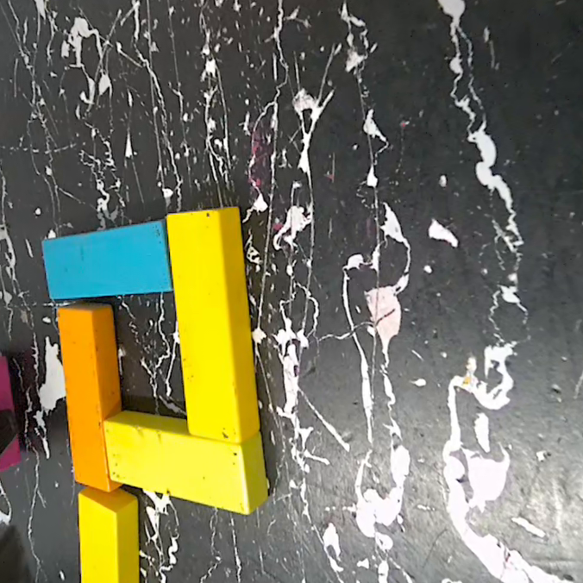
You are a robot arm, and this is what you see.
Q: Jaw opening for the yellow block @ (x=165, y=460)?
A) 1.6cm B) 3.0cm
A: B)
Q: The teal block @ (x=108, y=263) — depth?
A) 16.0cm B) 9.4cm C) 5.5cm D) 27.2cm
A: D)
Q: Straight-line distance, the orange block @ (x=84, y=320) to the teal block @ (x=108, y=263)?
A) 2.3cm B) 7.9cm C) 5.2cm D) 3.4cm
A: D)
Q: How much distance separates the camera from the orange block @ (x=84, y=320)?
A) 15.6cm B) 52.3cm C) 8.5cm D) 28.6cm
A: D)
